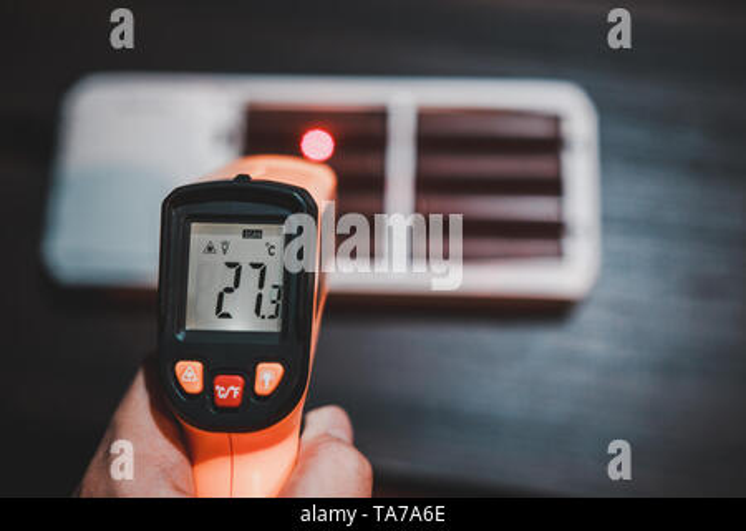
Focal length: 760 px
[request] Could you tell me whether the infrared thermometer would fit into a gap 3 inches wide?
[reply] Yes.
[request] How long is the lithium battery pack from one end to the other? Answer in inches.
[reply] 9.1 inches.
[request] Camera-wise, the infrared thermometer or the lithium battery pack, which is closer?
[reply] The infrared thermometer.
[request] Find the distance between the infrared thermometer at (x=241, y=319) and the lithium battery pack at (x=370, y=158). Answer in inches.
[reply] 4.9 inches.
